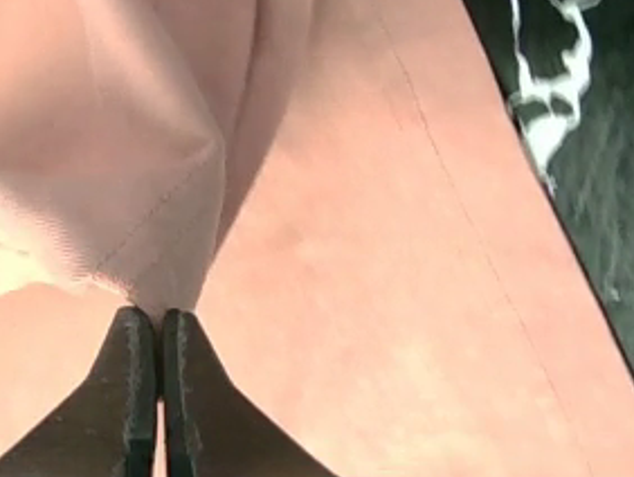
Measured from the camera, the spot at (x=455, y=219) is 23.3 cm away.
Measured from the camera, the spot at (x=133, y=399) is 10.0 cm away.
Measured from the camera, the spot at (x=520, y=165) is 22.0 cm away.
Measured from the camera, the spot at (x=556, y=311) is 23.3 cm away.
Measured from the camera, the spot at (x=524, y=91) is 21.2 cm away.
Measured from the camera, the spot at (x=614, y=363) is 23.2 cm away.
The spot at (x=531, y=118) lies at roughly 21.5 cm from the camera.
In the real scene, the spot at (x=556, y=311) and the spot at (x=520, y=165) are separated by 3.9 cm, point to point.
